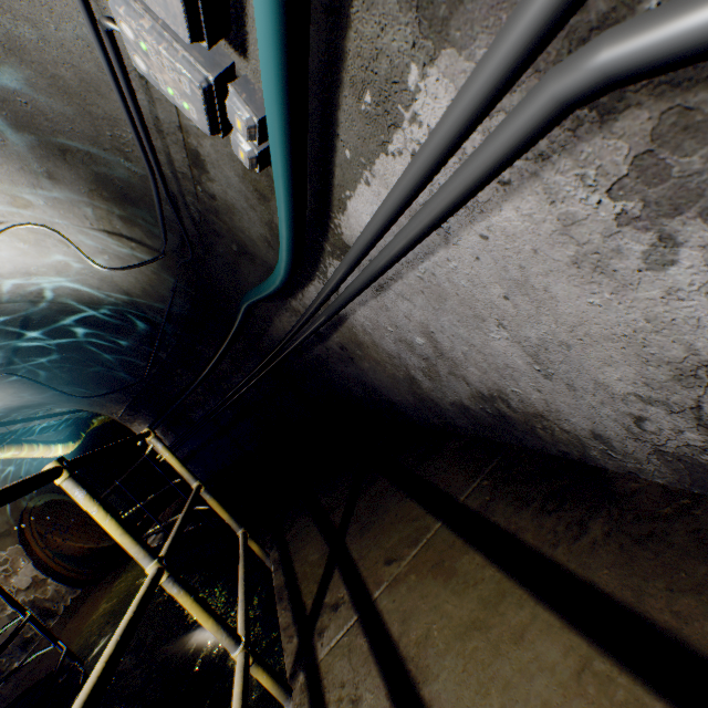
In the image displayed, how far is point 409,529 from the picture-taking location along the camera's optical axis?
1710 millimetres

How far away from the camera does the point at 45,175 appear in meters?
2.70

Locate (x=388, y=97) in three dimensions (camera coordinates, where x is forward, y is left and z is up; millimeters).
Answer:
(842, -83, 609)

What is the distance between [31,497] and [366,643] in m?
13.3

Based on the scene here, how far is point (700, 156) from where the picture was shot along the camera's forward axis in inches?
20.0

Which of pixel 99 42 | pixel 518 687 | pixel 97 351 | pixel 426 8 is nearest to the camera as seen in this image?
pixel 426 8

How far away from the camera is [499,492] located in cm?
150

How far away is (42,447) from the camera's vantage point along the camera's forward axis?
344 inches

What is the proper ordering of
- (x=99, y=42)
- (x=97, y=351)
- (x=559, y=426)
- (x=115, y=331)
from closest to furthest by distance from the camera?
(x=559, y=426), (x=99, y=42), (x=115, y=331), (x=97, y=351)

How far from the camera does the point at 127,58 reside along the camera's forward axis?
5.06 ft

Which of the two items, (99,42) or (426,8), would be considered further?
(99,42)

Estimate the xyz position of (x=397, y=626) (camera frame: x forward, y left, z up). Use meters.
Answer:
(1.30, -0.16, -1.00)

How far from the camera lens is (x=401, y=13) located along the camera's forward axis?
26.8 inches

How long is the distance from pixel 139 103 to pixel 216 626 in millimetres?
2406

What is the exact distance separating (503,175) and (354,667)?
1.64 meters

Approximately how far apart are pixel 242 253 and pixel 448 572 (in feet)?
8.11

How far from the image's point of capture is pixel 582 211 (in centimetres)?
69

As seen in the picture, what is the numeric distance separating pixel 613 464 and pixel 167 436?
7.23 m

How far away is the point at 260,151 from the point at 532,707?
1867mm

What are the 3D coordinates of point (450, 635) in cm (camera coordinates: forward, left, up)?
(113, -31, -90)

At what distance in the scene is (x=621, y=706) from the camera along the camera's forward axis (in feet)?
2.45

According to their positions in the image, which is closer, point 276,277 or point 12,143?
point 276,277

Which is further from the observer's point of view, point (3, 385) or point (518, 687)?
point (3, 385)
